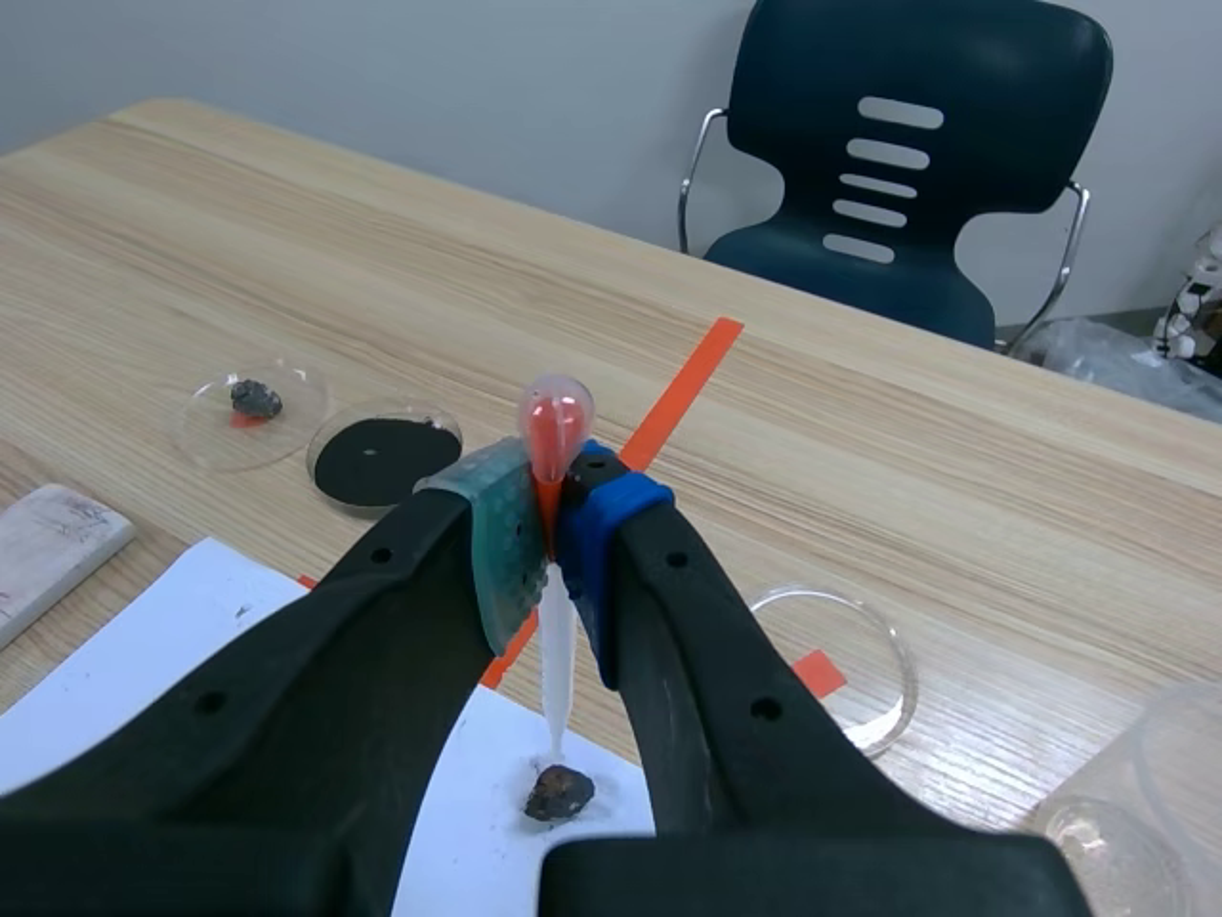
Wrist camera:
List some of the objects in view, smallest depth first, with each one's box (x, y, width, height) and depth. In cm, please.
1. white paper sheet: [0, 539, 653, 378], 30.4 cm
2. dark rock: [525, 764, 71, 57], 30.5 cm
3. clear plastic cup: [1035, 684, 187, 233], 32.0 cm
4. orange tape strip: [792, 650, 56, 49], 36.6 cm
5. clear petri dish: [750, 585, 168, 172], 37.1 cm
6. petri dish with black liquid: [307, 399, 155, 119], 44.5 cm
7. dark rock: [231, 378, 52, 42], 45.2 cm
8. clear petri dish: [174, 359, 154, 113], 45.5 cm
9. orange tape strip: [481, 317, 262, 371], 46.9 cm
10. dark blue chair: [680, 0, 431, 348], 96.1 cm
11. clear plastic bag: [1014, 319, 208, 103], 146.6 cm

